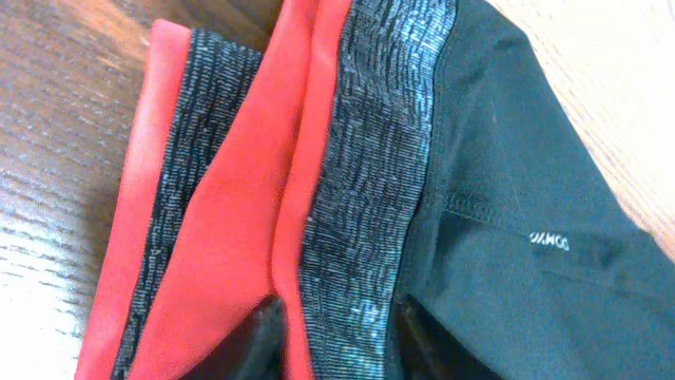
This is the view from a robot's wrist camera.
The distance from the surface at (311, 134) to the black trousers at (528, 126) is 13 cm.
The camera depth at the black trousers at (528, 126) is 18 cm.
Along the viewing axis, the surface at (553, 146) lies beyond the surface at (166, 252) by 9 cm.
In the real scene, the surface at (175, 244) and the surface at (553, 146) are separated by 20 cm, point to point.
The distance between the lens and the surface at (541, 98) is 18 cm.
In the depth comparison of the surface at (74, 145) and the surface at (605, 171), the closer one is the surface at (74, 145).
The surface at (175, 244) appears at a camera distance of 10 cm.
